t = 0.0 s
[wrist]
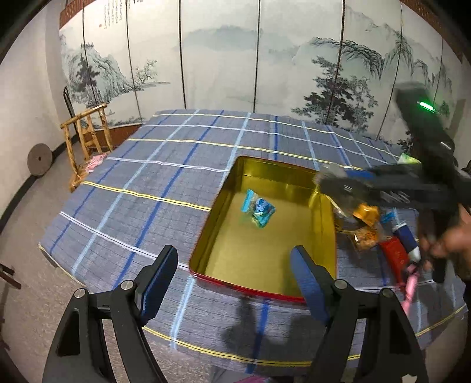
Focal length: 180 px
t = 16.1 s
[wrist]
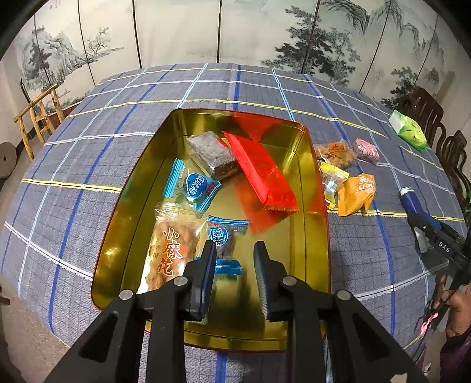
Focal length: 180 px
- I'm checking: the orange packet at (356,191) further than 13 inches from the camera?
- No
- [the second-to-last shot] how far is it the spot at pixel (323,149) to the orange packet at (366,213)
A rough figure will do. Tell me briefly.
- I'd say 10 inches.
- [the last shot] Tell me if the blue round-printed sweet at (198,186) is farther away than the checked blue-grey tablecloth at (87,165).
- No
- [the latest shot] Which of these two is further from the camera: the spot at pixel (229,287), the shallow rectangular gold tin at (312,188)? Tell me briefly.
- The shallow rectangular gold tin at (312,188) is farther.
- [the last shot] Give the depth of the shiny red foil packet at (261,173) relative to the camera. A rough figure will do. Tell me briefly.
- Approximately 7 inches.
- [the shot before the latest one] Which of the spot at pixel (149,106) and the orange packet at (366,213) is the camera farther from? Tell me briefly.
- The farther one is the spot at pixel (149,106).
